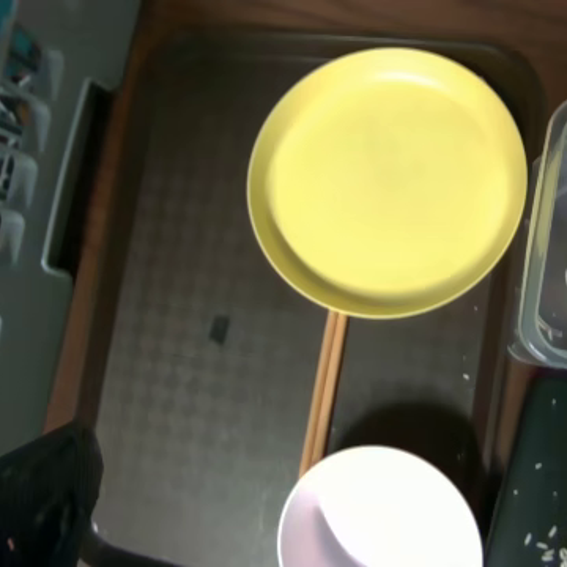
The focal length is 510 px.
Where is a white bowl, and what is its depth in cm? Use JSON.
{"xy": [375, 511], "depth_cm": 33.8}
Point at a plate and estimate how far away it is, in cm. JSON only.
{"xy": [389, 175], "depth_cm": 36.0}
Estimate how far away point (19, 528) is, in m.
0.07
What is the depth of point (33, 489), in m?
0.08
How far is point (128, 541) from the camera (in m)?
0.37
